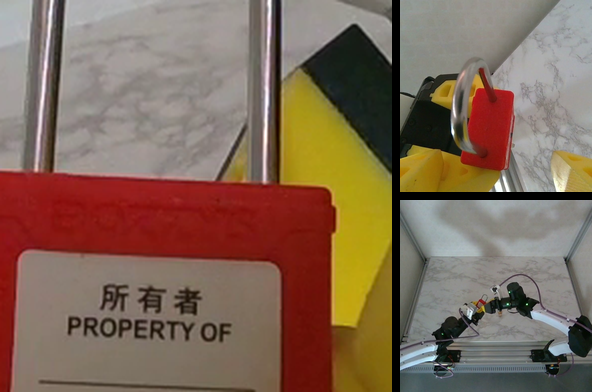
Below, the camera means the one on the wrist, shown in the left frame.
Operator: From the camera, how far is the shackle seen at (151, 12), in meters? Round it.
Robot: 0.81 m
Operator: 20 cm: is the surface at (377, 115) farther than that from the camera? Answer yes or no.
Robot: no
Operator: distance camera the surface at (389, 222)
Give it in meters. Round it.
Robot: 0.14 m
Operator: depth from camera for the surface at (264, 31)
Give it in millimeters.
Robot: 97 mm
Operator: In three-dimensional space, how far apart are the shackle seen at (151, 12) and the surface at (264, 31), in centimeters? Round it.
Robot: 74 cm
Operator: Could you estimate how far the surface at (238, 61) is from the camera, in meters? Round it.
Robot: 0.72 m
